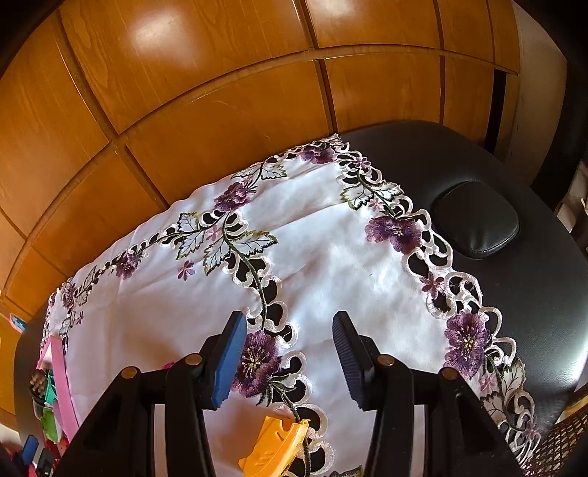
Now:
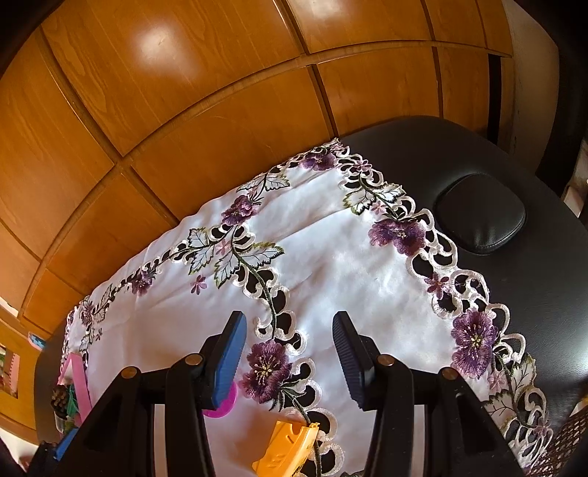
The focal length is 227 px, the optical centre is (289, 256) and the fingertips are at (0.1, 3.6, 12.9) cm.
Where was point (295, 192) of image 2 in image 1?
[292, 183]
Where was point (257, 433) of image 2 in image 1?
[244, 428]
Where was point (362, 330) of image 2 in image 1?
[359, 328]
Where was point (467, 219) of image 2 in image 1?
[463, 223]
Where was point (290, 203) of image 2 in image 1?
[286, 193]
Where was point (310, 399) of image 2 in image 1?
[300, 395]
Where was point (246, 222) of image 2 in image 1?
[240, 209]
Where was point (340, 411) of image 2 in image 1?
[332, 408]
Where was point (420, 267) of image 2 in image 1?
[415, 265]
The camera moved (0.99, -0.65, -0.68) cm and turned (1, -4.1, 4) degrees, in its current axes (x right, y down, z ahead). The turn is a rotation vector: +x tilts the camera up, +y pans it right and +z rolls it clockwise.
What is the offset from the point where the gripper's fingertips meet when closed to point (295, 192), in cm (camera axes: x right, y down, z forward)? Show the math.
In image 1: (292, 183)
Lens distortion: small
Without the rotation = (292, 183) rotated by (-1, 4.1, -4) degrees = (303, 187)
Disparity in x = 303 - 295 = 8 px, too small to triangulate
Depth by eye ≈ 30.6 cm
Right of the camera ≈ 0.9 cm
Down from the camera ≈ -8.9 cm
Offset = (right, down, depth) - fingertips = (0.9, -8.9, 30.6) - (0.1, 3.6, 12.9) = (0.8, -12.5, 17.7) cm
Would closing now pinch that exact spot? no
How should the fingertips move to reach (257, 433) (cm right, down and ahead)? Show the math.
In image 1: (244, 428)
Lens distortion: noticeable, but triangulation still works here
Without the rotation = (244, 428) rotated by (-1, 4.1, -4) degrees = (272, 435)
Disparity in x = 272 - 257 = 15 px
Pixels from centre = 272 - 289 = -17 px
Depth = (focal length × move right - pixels from centre × move ahead) / disparity = (227 × 0.99 - (-17) × (-0.68)) / 15 = (224.73 - 11.56) / 15 = 213.17 / 15 = 14.2 cm
Right of the camera ≈ -2.6 cm
Down from the camera ≈ 14.5 cm
Offset = (right, down, depth) - fingertips = (-2.6, 14.5, 14.2) - (0.1, 3.6, 12.9) = (-2.7, 10.9, 1.3) cm
Would closing now pinch that exact spot? no
